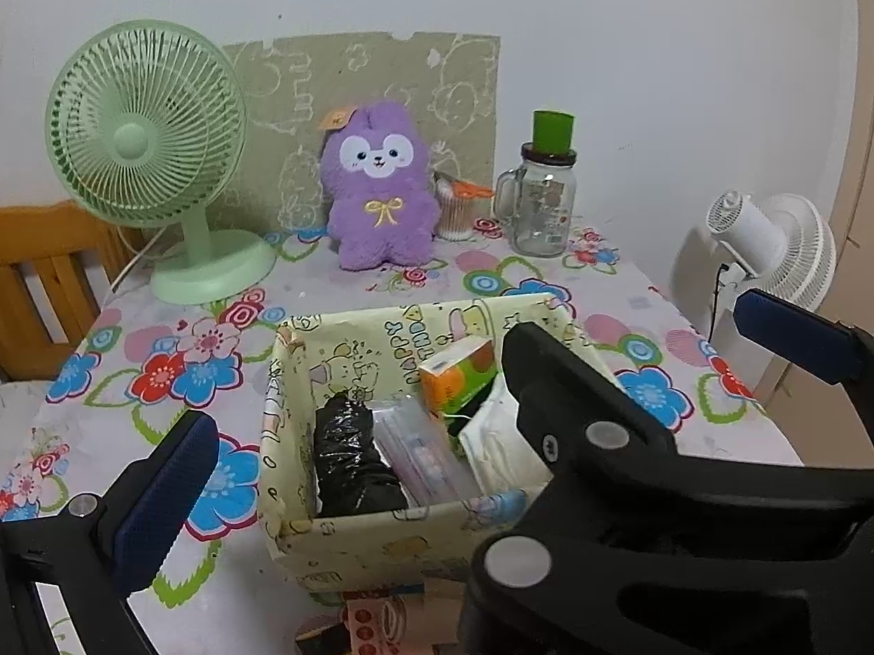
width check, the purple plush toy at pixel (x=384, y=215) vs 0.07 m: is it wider Yes
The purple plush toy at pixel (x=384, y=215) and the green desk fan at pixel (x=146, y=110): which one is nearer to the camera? The green desk fan
